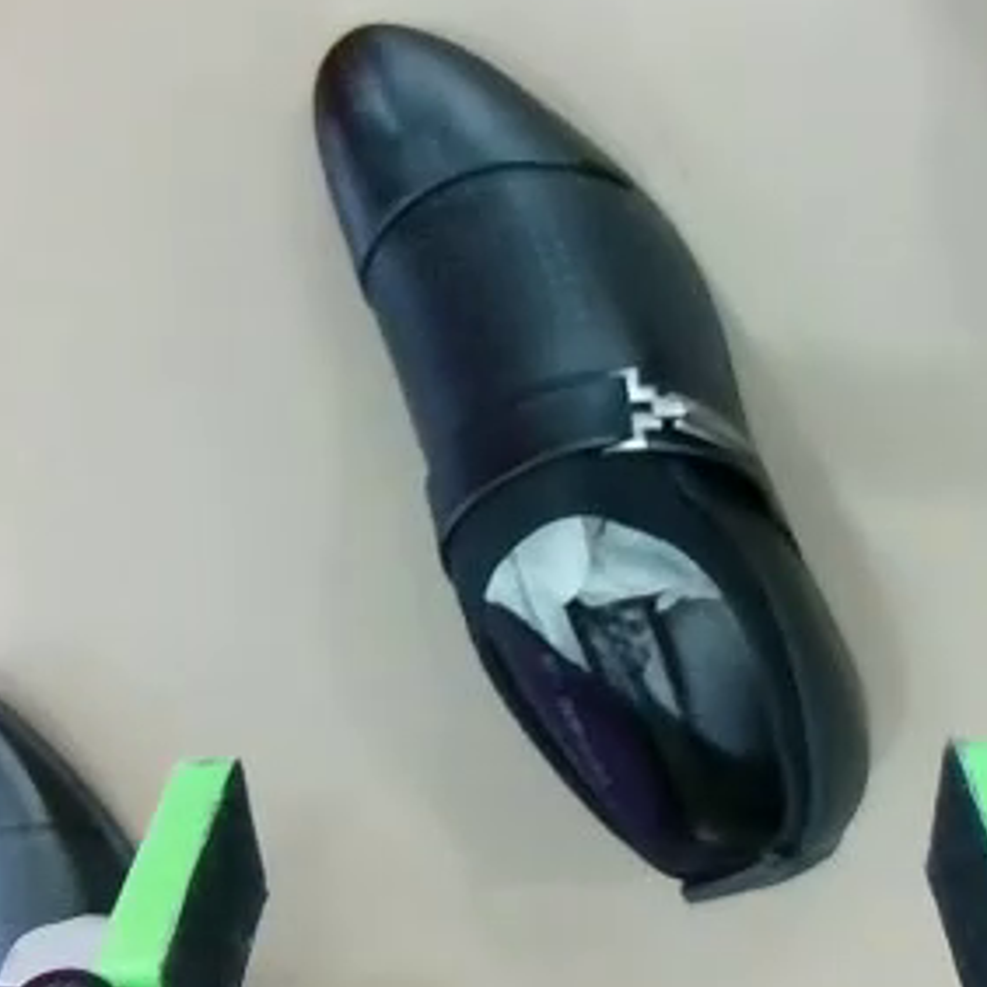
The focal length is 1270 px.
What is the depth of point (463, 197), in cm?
34.9
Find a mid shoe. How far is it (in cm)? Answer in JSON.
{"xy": [582, 467], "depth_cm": 30.2}
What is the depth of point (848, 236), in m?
0.365
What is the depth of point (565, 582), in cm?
30.4
